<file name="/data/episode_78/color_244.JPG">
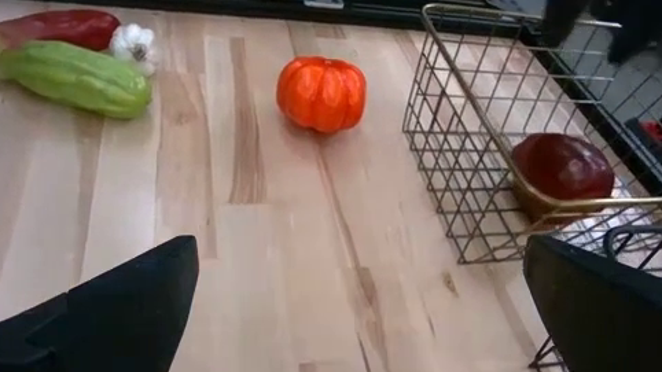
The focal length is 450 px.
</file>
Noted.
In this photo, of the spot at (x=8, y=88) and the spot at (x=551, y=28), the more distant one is the spot at (x=8, y=88).
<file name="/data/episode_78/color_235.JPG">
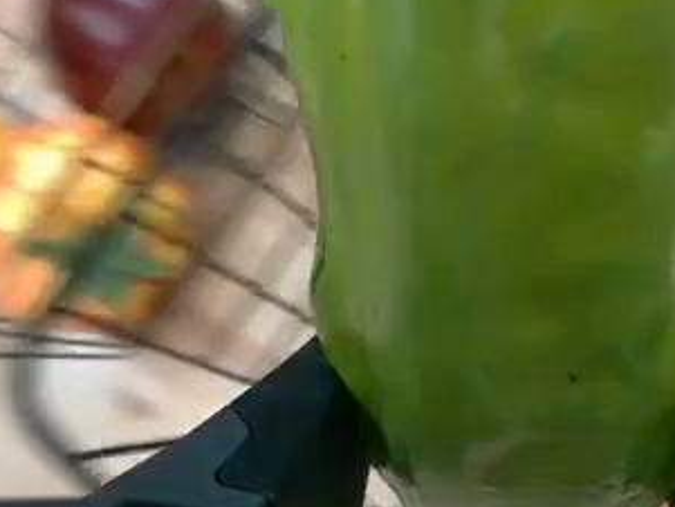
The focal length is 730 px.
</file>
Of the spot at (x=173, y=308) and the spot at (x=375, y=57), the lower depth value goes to the spot at (x=375, y=57).
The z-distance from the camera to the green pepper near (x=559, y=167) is 56 millimeters.
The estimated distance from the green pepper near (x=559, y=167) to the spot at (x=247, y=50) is 289 millimeters.
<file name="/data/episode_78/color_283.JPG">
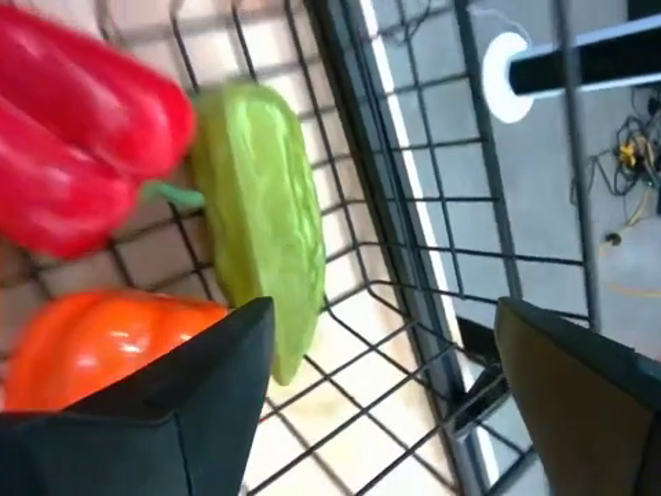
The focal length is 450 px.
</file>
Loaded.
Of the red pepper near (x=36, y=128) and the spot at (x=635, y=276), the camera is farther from the spot at (x=635, y=276).
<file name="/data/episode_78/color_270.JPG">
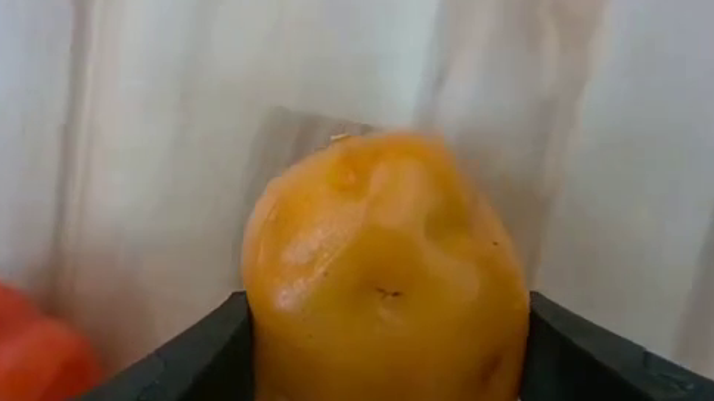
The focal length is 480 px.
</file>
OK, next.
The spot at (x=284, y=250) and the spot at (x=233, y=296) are 20 millimeters apart.
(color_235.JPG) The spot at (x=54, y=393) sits 336 millimeters from the camera.
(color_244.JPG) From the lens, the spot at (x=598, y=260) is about 89 millimeters away.
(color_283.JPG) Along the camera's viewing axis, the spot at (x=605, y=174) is 1949 millimeters out.
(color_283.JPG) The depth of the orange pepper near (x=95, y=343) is 133 millimeters.
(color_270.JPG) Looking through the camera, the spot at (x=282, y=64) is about 137 millimeters away.
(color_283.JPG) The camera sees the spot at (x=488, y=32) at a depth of 1460 millimeters.
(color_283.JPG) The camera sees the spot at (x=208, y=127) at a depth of 166 millimeters.
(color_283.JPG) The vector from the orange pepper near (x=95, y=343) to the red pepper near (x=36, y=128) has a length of 61 millimeters.
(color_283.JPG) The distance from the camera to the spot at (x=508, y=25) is 1507 millimeters.
